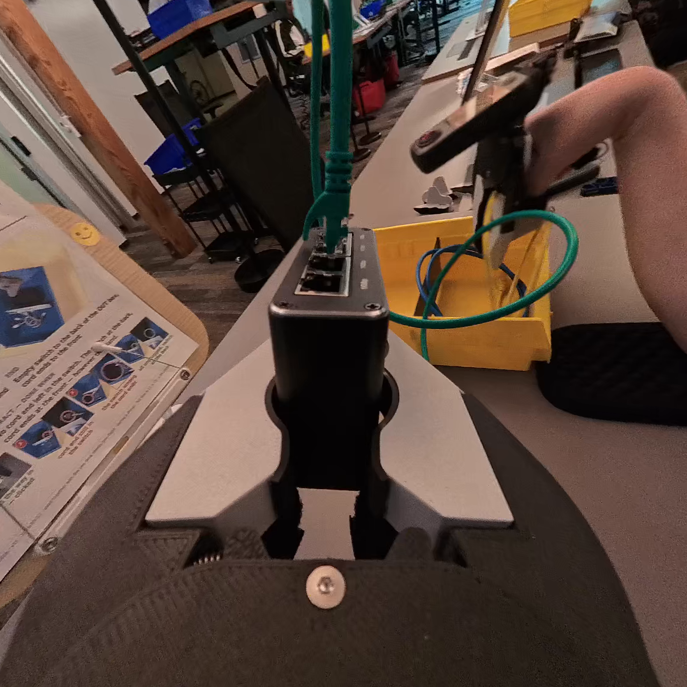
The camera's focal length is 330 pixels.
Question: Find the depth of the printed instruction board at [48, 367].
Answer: The z-distance from the camera to the printed instruction board at [48, 367] is 313 mm.

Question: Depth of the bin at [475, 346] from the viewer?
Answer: The distance from the camera to the bin at [475, 346] is 399 mm.

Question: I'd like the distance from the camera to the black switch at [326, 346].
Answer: Measured from the camera, the black switch at [326, 346] is 77 mm away.

